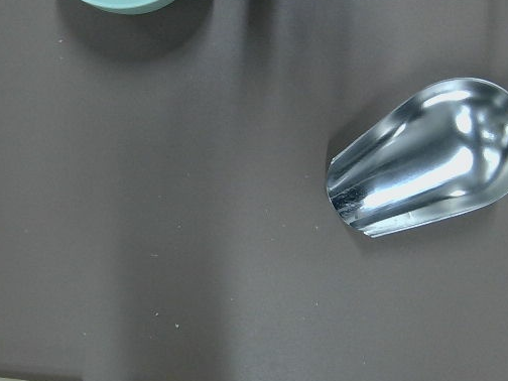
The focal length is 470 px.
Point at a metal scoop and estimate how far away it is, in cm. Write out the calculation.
Location: (451, 149)
Edges: (423, 89), (464, 211)
Apparent size = √((464 - 423)² + (211 - 89)²) = 129 px
True size ≈ 9.8 cm
Distance from the camera = focal length · true size / apparent size = 470 · 9.8 / 129 = 35.7 cm
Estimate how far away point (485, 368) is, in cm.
37.3
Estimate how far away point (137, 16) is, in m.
0.396
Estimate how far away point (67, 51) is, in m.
0.400
